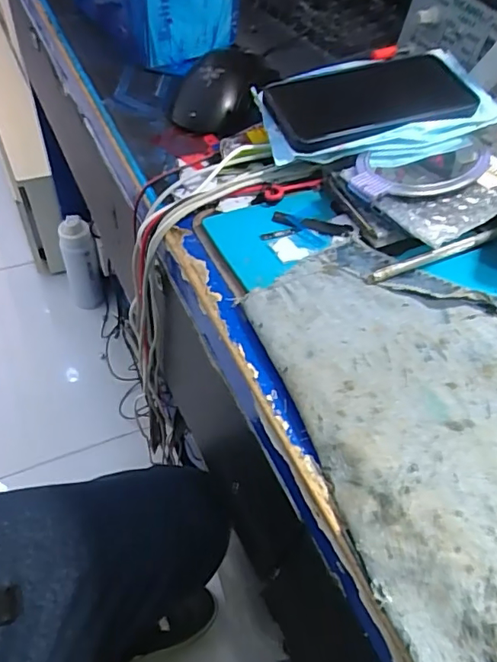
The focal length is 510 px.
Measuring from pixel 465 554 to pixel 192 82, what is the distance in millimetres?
432

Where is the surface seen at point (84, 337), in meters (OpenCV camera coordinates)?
(-0.446, 0.019, 1.379)

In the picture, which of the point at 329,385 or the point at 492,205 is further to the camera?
the point at 492,205

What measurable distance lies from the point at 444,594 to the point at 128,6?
0.555m

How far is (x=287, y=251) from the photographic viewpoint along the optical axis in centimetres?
37.5

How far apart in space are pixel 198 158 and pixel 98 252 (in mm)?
832

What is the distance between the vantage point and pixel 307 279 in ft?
1.183

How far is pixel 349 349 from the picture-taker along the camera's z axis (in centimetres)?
32.7

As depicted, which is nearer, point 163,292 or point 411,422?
point 411,422

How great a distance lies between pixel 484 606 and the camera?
0.783 ft

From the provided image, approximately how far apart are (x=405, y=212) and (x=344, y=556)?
0.764 feet

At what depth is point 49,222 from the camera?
1.309m

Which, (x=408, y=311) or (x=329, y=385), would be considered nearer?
(x=329, y=385)

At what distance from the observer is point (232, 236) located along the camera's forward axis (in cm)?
38.7

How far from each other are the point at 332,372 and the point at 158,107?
1.089 feet

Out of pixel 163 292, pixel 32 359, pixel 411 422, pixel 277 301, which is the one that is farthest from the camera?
pixel 32 359

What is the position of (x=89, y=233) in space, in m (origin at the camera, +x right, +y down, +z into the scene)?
(-0.369, -0.225, 1.183)

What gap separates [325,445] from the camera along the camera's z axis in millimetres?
285

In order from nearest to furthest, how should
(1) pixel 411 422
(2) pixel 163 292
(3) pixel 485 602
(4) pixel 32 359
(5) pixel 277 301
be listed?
(3) pixel 485 602 < (1) pixel 411 422 < (5) pixel 277 301 < (2) pixel 163 292 < (4) pixel 32 359

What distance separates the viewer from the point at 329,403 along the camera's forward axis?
0.977 ft

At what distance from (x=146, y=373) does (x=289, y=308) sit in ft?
0.850

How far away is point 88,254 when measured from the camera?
4.040 feet

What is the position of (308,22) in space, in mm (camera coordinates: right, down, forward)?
(63, -327, 559)
